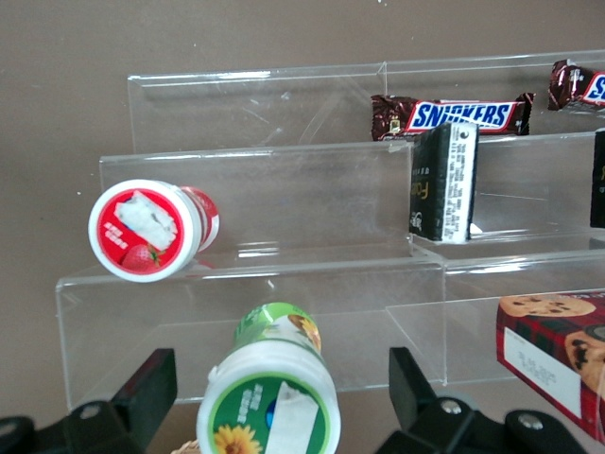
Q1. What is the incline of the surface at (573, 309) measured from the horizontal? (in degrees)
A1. ~88 degrees

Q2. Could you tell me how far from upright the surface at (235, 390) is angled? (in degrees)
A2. ~83 degrees

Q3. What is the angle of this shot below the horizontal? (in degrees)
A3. ~86 degrees

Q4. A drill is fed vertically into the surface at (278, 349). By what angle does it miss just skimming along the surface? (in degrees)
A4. ~4 degrees

